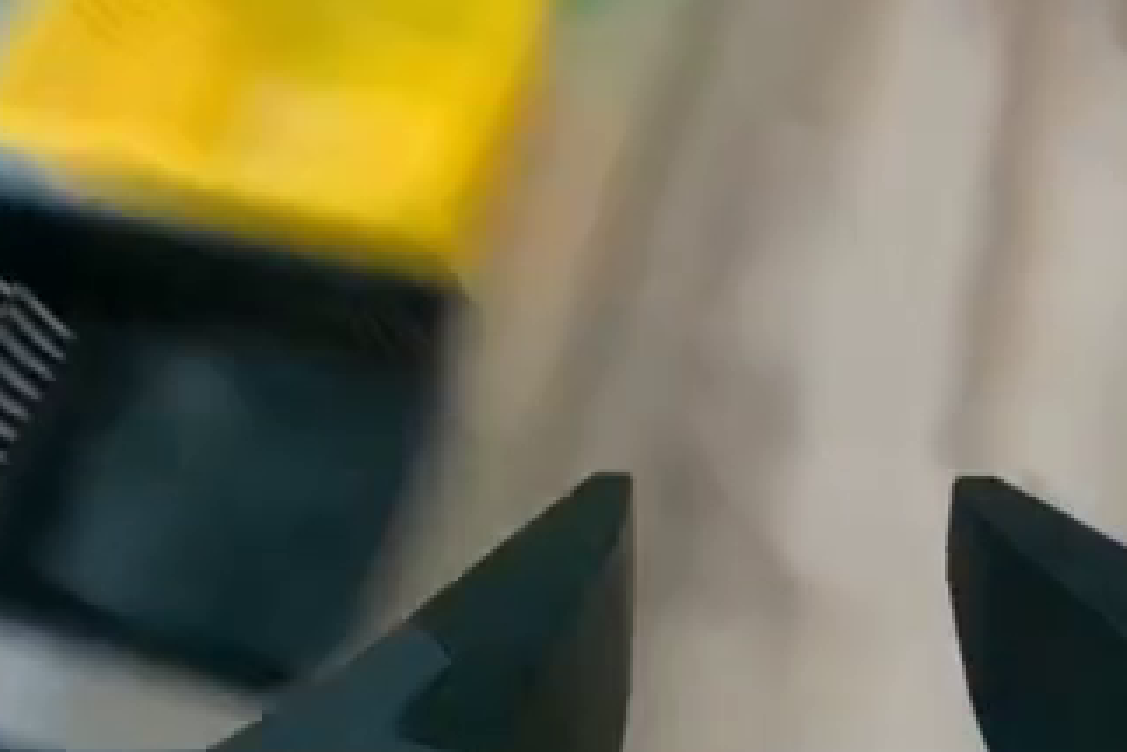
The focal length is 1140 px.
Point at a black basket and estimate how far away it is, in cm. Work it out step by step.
Pixel: (127, 435)
Endpoints: (59, 627), (178, 231)
Span in pixels = √((178 - 59)² + (627 - 231)²) = 413 px
True span ≈ 12.0 cm
Depth = focal length × true span / span in pixels = 1140 × 12.0 / 413 = 33.1 cm
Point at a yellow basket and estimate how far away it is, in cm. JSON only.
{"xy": [257, 64], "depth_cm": 42.2}
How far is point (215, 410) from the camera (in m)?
0.356
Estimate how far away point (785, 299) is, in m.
0.418
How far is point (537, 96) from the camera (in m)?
0.409
